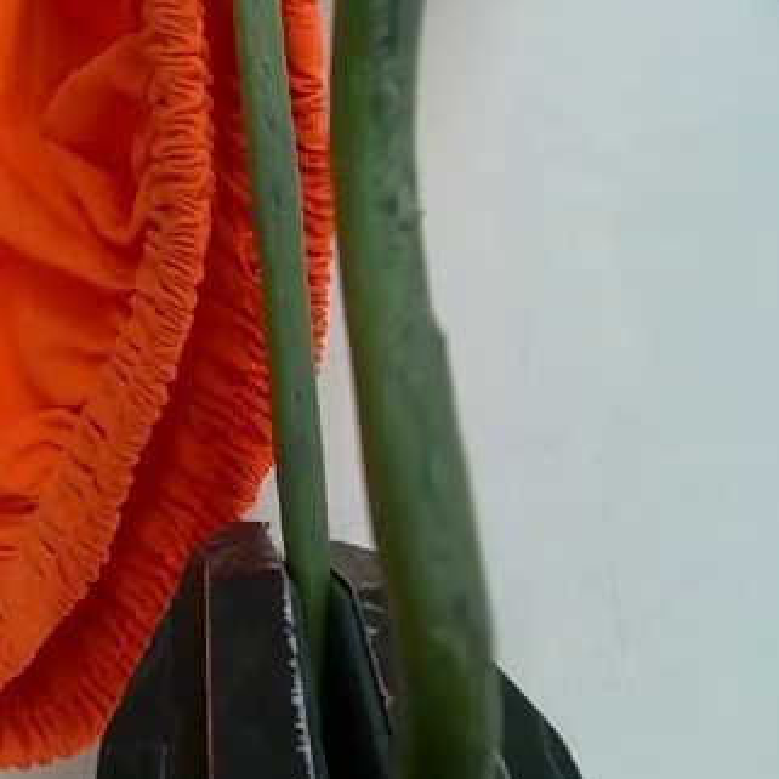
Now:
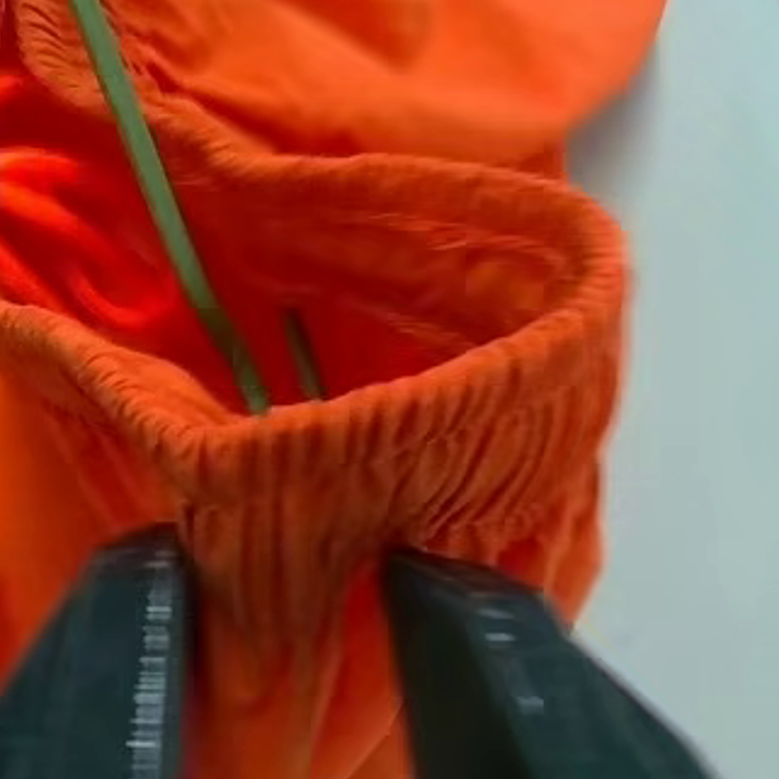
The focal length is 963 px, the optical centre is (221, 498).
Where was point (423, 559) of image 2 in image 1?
on the gripper
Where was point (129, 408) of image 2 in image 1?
moved
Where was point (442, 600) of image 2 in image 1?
on the gripper
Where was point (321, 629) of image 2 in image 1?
moved
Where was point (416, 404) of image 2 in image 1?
moved
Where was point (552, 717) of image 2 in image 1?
on the gripper
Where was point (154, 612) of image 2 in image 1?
on the gripper
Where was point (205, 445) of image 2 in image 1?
moved
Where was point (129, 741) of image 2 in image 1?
on the gripper
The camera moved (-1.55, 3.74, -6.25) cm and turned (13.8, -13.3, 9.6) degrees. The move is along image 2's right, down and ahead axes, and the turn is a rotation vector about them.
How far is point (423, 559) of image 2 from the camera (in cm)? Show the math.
Match in image 1: it moves with the camera, so can't triangulate
Estimated depth ≈ 8.8 cm
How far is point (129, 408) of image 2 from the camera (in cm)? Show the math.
Match in image 1: it moved, so can't triangulate
Estimated depth ≈ 8.7 cm
